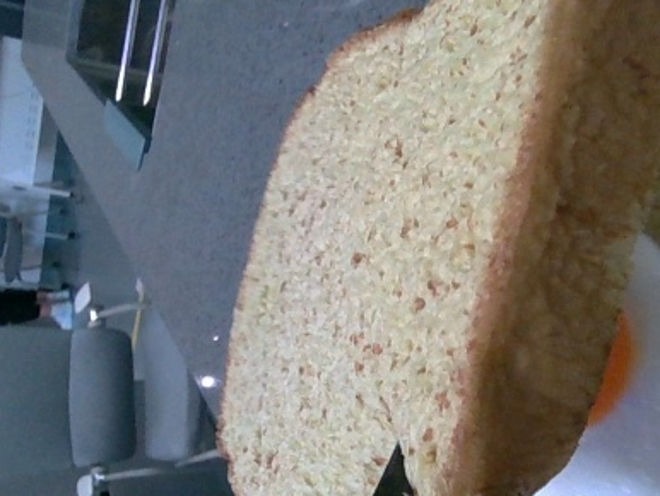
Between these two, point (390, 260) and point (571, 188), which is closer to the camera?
point (571, 188)

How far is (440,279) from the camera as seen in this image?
0.296 ft

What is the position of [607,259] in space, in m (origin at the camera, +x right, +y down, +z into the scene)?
(0.031, 0.001, 0.074)

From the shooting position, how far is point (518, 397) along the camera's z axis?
0.073m

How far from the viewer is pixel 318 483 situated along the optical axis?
127 mm

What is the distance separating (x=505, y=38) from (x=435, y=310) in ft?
0.118

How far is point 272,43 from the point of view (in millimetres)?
473

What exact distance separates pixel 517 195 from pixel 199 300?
49.2 cm

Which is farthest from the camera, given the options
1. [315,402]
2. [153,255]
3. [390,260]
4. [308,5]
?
[153,255]

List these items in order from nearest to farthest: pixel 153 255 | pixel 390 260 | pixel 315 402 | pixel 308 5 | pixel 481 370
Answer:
pixel 481 370
pixel 390 260
pixel 315 402
pixel 308 5
pixel 153 255

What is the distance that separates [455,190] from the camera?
93 mm

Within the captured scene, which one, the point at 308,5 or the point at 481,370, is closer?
the point at 481,370

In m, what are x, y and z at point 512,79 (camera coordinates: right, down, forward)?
(0.022, -0.020, 0.083)

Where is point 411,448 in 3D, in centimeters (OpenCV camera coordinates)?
(1.0, 2.6, 8.5)

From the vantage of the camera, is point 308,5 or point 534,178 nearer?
point 534,178

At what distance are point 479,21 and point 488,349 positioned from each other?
5.1 cm

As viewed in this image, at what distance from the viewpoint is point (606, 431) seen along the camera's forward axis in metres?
0.167

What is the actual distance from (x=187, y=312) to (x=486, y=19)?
50.7 cm

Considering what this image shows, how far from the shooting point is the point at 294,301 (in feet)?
0.551

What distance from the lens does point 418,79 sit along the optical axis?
4.89 inches

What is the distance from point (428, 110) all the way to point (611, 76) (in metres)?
0.043

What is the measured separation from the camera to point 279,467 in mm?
149
